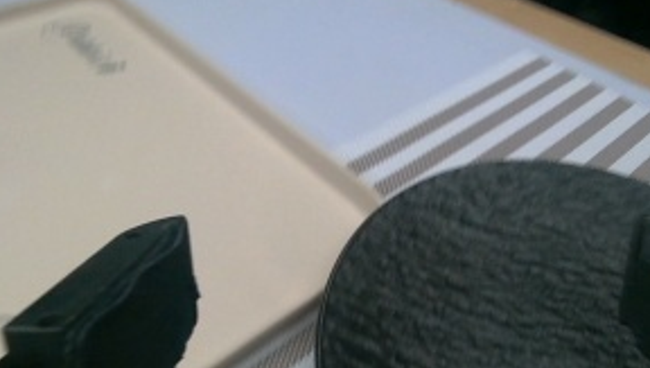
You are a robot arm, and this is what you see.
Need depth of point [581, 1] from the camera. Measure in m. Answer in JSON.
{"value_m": 1.681}
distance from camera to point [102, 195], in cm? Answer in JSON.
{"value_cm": 27.1}
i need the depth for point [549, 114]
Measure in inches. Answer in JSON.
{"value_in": 12.7}
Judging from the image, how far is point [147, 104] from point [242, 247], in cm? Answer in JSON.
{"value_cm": 14.2}
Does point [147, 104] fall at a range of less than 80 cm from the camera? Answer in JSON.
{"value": true}
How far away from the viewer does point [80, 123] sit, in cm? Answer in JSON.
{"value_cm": 31.8}
